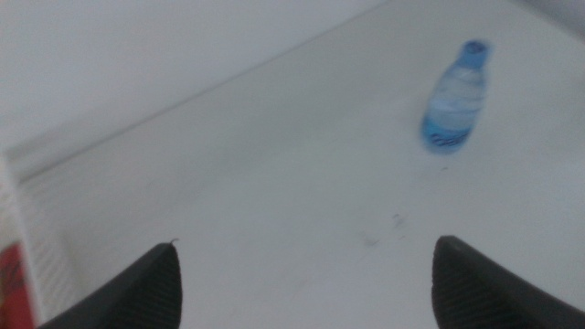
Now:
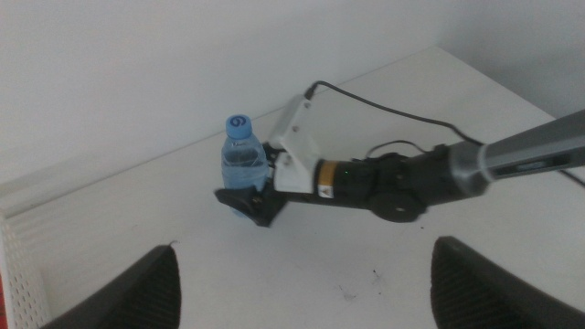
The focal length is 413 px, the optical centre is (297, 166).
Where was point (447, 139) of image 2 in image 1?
hidden
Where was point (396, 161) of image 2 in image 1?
moved
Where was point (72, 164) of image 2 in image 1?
[79, 125]
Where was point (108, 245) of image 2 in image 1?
[125, 204]
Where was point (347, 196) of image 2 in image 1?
moved
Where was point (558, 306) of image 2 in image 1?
on the gripper
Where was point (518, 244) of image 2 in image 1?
[544, 179]
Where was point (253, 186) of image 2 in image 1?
moved
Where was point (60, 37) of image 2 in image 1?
out of view
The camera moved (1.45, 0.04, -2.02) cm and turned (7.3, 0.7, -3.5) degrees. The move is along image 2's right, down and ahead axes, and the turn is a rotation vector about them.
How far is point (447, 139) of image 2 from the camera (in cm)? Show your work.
Match in image 1: hidden, so can't triangulate
Depth by eye ≈ 69.3 cm
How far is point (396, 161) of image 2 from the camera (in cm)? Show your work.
Match in image 1: it moved, so can't triangulate
Depth by eye ≈ 45.0 cm
